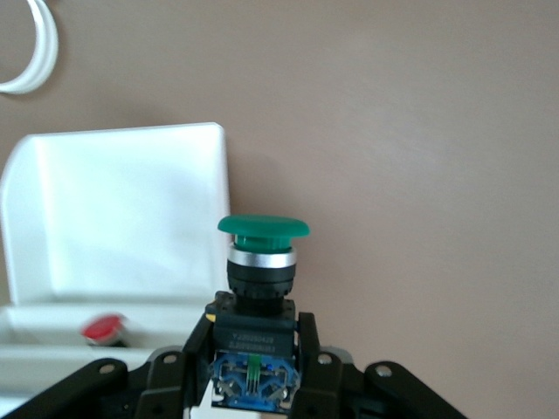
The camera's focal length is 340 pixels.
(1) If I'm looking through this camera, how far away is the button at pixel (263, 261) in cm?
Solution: 13.3 centimeters
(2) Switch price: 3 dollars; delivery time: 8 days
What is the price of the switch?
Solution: The switch costs 3 dollars.
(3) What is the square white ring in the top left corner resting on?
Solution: The ring is curved, not square; it's on the plain surface.
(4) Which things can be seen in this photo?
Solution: Gripper jaws, a push button, a white tray-like container, a small red-topped item, part of a white ring
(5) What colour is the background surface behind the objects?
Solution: The background surface is a brownish beige.
